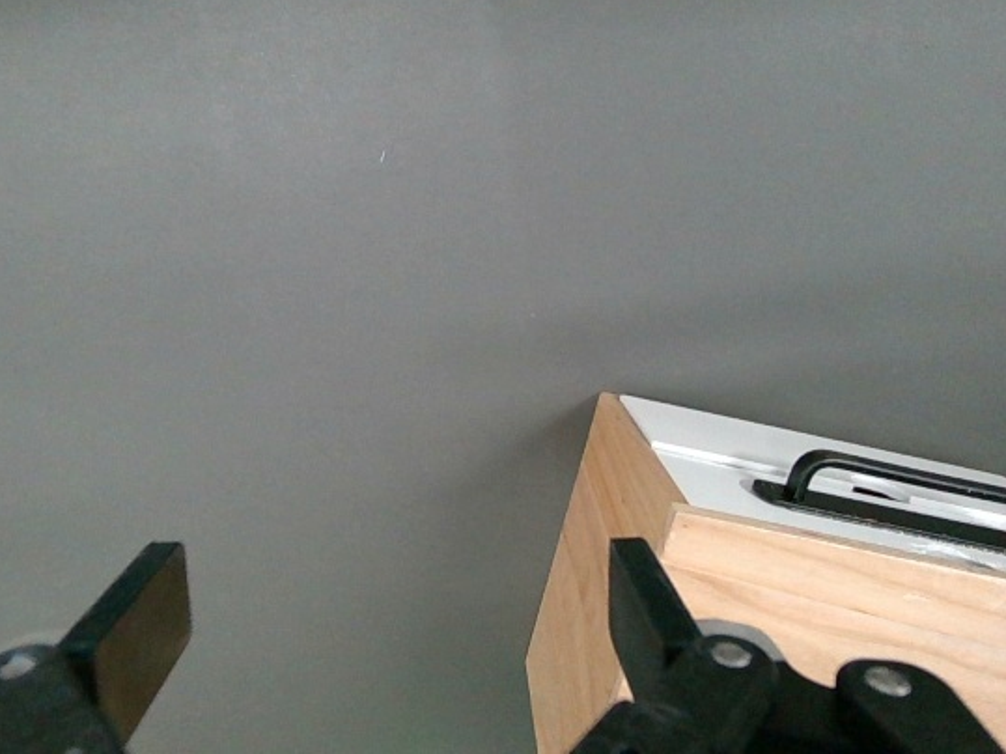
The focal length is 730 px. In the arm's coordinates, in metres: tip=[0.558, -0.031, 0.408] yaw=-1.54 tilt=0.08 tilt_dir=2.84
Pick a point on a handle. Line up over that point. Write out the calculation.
Handle: at (904, 473)
Where the gripper would land: (448, 304)
Gap right in the image ≈ 0.275 m
Gap up in the image ≈ -0.079 m
Image right, in the arm's axes = (cos(yaw), sin(yaw)) = (cos(-1.54), sin(-1.54)) = (0.031, -1.000)
Image up, in the arm's axes = (-sin(yaw), cos(yaw)) = (1.000, 0.031)
Move = gap right * image right + gap up * image up = 0.275 * (0.031, -1.000) + (-0.079) * (1.000, 0.031) = (-0.070, -0.277) m
Goal = tip + move = (0.558, -0.031) + (-0.070, -0.277) = (0.488, -0.308) m
Distance to move = sqrt((-0.070)^2 + (-0.277)^2) = 0.286 m
Lined up already (within 0.02 m)? 0.286 >= 0.02, so no
